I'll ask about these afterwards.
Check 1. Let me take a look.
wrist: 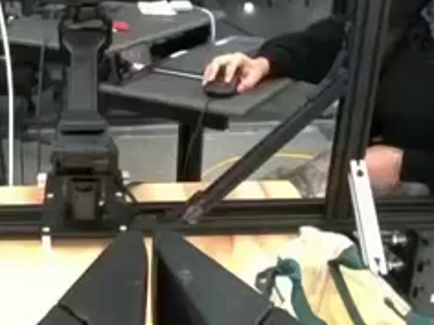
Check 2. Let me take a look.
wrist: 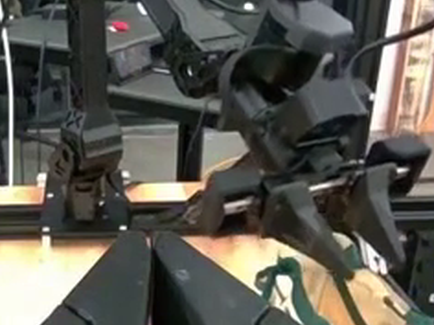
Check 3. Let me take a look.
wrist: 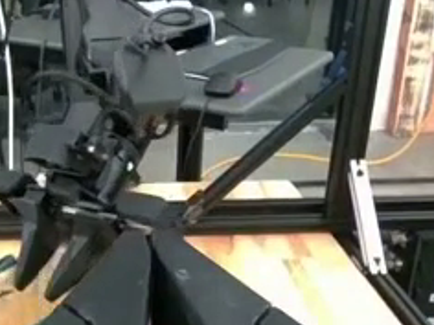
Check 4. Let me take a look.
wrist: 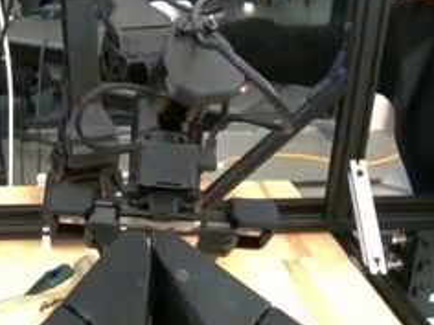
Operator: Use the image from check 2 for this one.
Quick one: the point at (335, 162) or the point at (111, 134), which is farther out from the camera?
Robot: the point at (111, 134)
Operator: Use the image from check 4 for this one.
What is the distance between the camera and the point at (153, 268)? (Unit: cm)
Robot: 8.9 cm
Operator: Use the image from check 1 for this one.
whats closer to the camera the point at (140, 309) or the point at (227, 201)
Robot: the point at (140, 309)
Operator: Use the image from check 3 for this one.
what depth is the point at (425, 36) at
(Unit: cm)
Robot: 352.4 cm
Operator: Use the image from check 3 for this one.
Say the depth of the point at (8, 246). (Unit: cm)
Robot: 78.3 cm
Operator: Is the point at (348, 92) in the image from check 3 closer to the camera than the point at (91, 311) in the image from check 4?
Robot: nope
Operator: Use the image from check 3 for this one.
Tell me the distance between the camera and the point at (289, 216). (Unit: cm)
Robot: 91.2 cm
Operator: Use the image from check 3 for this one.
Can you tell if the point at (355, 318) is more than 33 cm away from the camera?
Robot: yep
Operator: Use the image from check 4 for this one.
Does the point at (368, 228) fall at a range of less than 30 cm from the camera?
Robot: nope
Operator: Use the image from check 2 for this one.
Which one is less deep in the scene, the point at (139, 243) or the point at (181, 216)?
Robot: the point at (139, 243)
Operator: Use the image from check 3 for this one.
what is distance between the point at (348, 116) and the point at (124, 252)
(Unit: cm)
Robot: 76.0 cm
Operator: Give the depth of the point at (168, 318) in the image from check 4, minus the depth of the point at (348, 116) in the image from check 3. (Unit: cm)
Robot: -74.3 cm
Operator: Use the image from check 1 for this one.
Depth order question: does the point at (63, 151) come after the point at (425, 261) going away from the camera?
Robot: nope
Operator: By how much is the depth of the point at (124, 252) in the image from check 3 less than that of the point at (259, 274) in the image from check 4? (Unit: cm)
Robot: 69.0 cm
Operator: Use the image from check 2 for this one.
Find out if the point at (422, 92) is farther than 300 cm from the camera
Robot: yep
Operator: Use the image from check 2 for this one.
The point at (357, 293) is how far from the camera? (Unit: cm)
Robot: 50.1 cm
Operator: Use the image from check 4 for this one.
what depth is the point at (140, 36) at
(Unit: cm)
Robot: 60.0 cm
